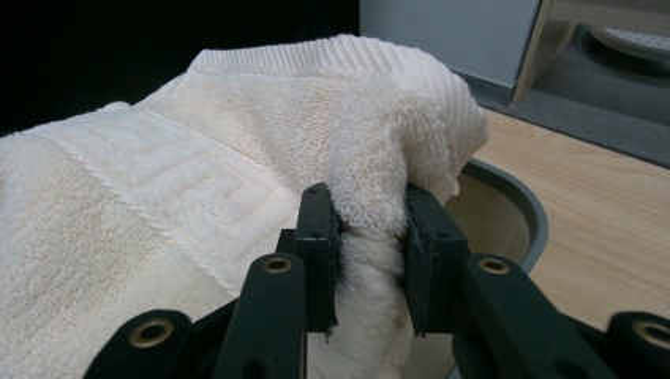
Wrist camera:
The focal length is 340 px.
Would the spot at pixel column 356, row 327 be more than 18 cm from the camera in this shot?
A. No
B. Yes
A. No
